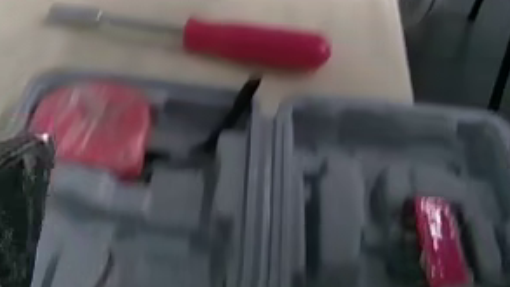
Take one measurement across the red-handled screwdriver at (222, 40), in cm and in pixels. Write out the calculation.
Real span ≈ 16.8 cm
Edges: (47, 19), (329, 54)
Span in the image = √((329 − 47)² + (54 − 19)²) = 284 px
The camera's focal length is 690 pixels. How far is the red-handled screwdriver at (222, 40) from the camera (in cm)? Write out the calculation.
Depth = focal length × real span ÷ span in the image = 690 × 16.8 ÷ 284 = 40.8 cm
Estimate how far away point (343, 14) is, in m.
0.440
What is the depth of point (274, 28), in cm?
40.2
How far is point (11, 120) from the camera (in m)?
0.328
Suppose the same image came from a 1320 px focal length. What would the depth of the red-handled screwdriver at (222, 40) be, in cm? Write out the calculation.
Depth = focal length × real span ÷ span in the image = 1320 × 16.8 ÷ 284 = 78.1 cm
